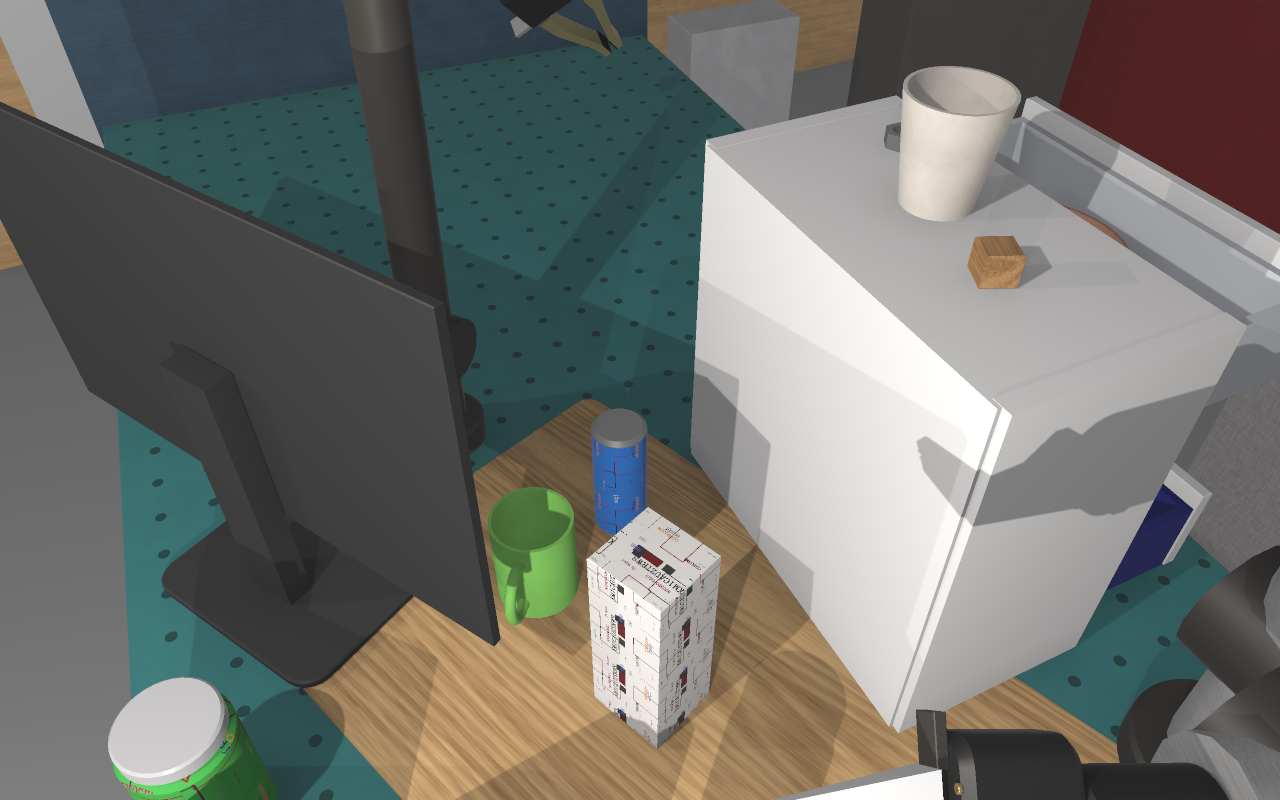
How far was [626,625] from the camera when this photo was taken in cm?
72.9

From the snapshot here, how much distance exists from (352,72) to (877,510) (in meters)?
1.40

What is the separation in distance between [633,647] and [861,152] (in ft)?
1.46

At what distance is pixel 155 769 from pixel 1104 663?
0.78 meters

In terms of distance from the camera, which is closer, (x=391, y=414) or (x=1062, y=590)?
(x=391, y=414)

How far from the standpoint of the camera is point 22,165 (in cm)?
74.6

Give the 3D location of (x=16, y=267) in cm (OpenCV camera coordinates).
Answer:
(-175.4, -37.3, 272.4)

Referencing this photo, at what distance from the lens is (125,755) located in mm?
657

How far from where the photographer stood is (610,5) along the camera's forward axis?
186.6cm

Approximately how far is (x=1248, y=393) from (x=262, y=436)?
5.736ft

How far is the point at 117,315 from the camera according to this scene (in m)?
0.81

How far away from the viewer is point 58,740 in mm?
1674

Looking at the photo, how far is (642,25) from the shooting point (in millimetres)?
1918

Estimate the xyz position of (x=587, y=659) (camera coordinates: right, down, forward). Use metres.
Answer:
(-0.047, 0.235, 0.876)

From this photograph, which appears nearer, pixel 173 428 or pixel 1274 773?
pixel 1274 773

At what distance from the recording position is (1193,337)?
627mm

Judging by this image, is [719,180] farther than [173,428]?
No
